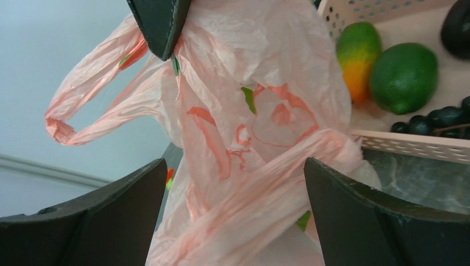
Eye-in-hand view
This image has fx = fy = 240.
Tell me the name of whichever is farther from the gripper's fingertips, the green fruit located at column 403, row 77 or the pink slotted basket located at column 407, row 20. pink slotted basket
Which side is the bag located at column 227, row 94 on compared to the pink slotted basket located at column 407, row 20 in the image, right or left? left
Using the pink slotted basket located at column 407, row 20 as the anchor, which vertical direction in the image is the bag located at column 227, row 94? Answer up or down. down
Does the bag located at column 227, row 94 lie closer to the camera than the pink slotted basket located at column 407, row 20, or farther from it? closer
